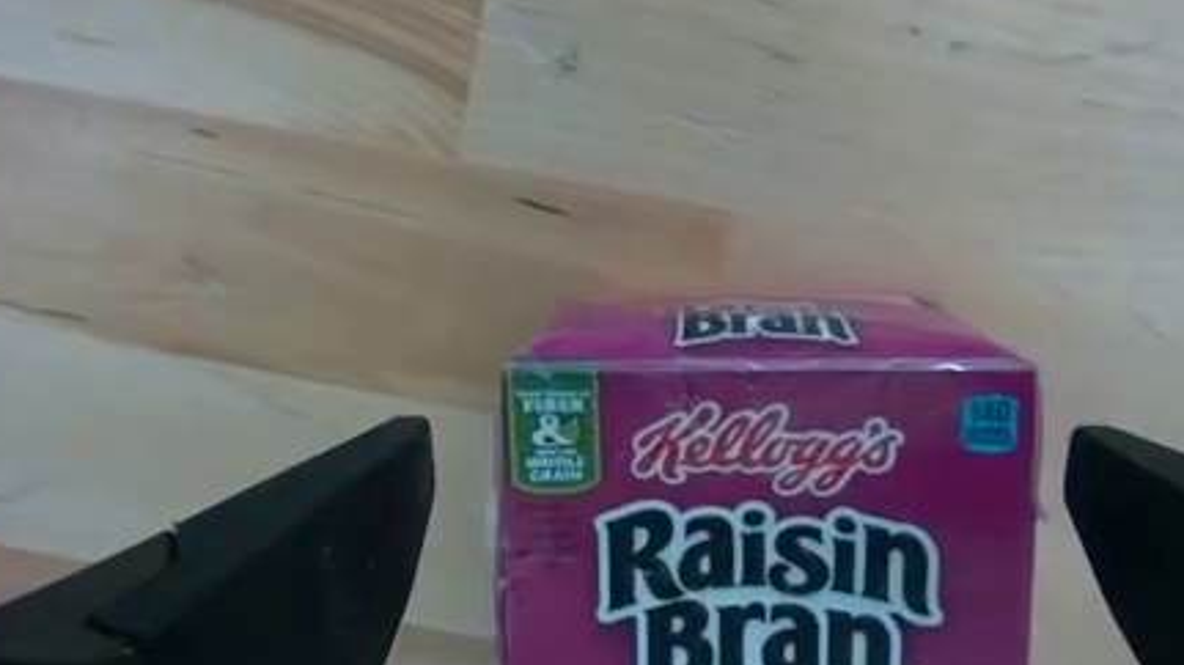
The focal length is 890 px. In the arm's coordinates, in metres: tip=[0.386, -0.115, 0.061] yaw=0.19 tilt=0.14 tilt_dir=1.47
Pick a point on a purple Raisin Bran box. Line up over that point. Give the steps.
Purple Raisin Bran box: pixel (770, 463)
Spot straight below the gripper: (746, 432)
Offset right in the image ≈ 0.003 m
Offset up in the image ≈ -0.005 m
Image right, in the arm's axes = (cos(yaw), sin(yaw)) = (cos(0.19), sin(0.19)) = (0.982, 0.189)
Image up, in the arm's axes = (-sin(yaw), cos(yaw)) = (-0.189, 0.982)
Move = offset right * image right + offset up * image up = 0.003 * (0.982, 0.189) + (-0.005) * (-0.189, 0.982) = (0.004, -0.004) m
Goal = tip + move = (0.386, -0.115) + (0.004, -0.004) = (0.390, -0.119) m
Length of the move = sqrt(0.004^2 + (-0.004)^2) = 0.006 m
Lined up already (within 0.02 m)? 0.006 < 0.02, so yes
